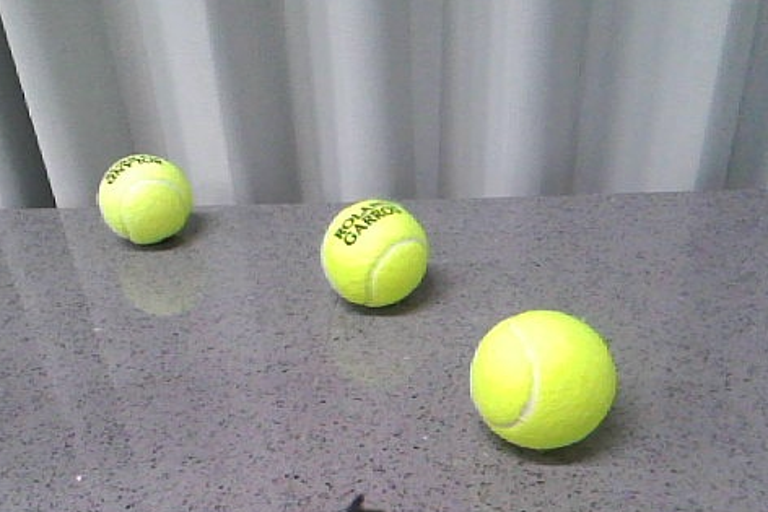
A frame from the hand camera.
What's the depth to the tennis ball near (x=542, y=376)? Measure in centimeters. 35.8
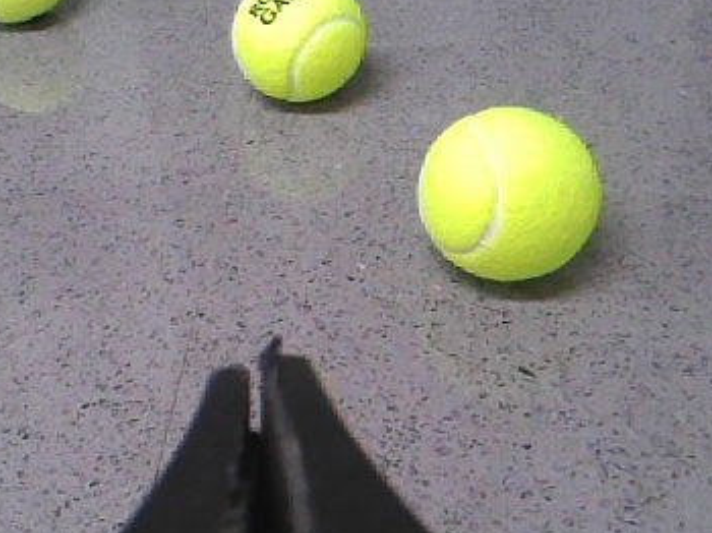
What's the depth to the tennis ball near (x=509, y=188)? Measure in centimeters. 35.7
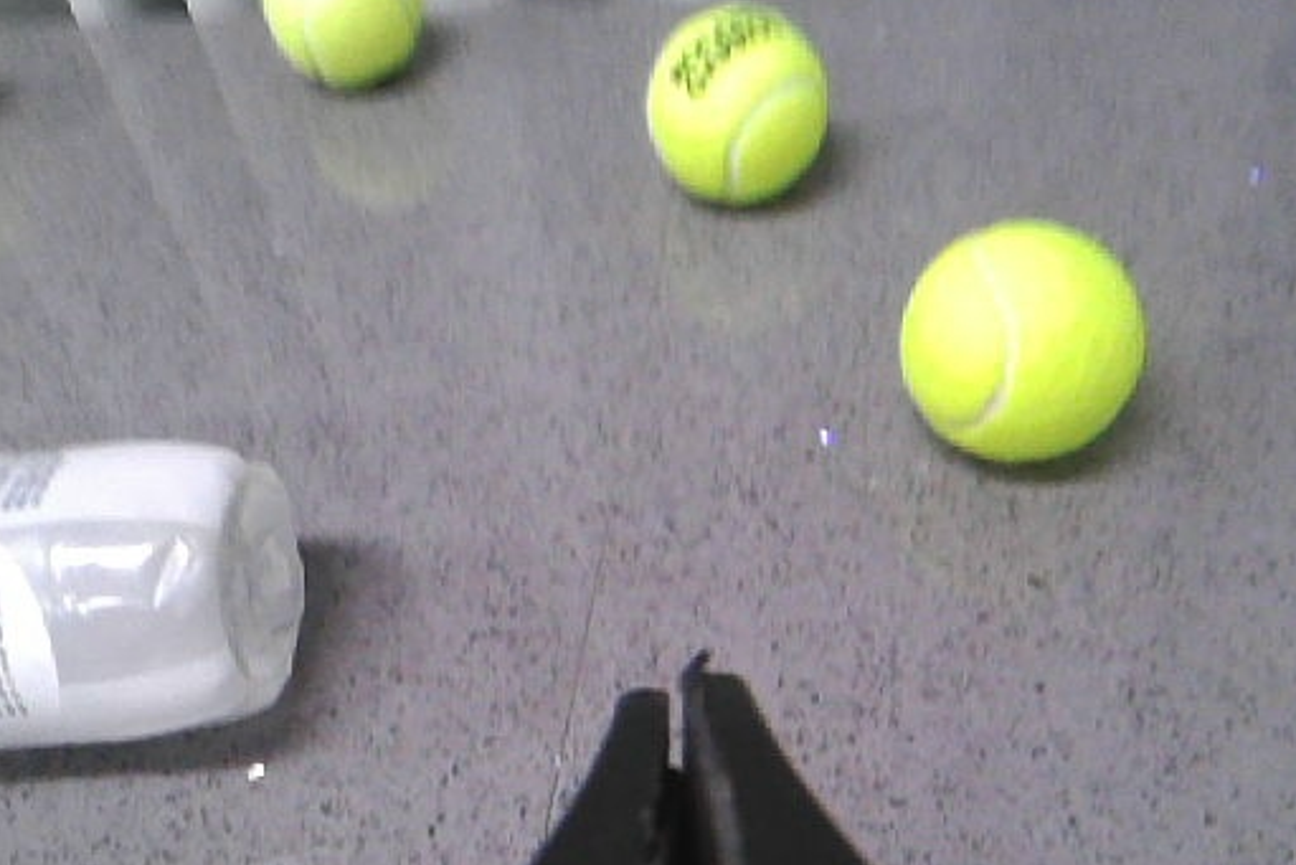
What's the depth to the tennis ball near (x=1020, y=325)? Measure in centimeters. 33.4
